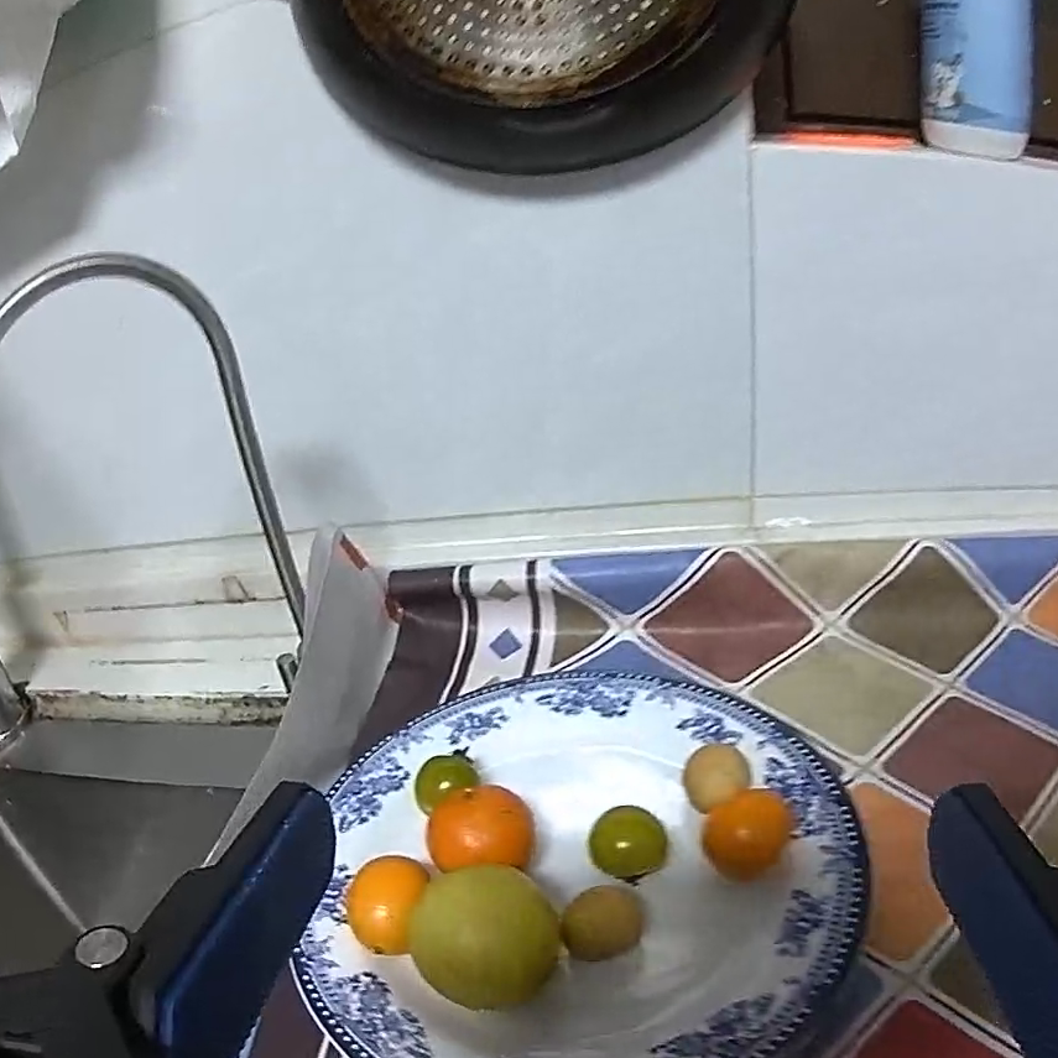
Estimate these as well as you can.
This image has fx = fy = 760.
Q1. If a robot used the yellow-green fruit at (485, 923)'s position as its estimate of where the small orange at (746, 833) is, which way would that estimate be off in the image, right or left?
A1. Left

Q2. Suppose the yellow-green fruit at (485, 923) got nudged directly toward the small orange at (746, 833). Would it move to the left or right in the image?
A2. Right

